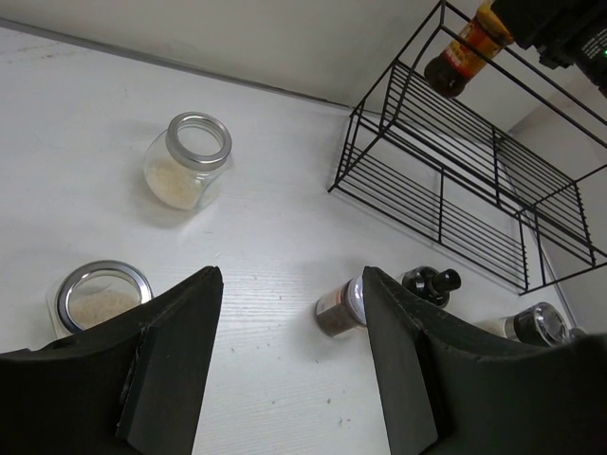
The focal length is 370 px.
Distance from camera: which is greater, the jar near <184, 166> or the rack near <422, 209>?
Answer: rack
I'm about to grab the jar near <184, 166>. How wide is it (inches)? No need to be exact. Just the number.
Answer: 3
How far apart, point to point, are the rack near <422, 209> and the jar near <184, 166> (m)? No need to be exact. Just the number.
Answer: 0.44
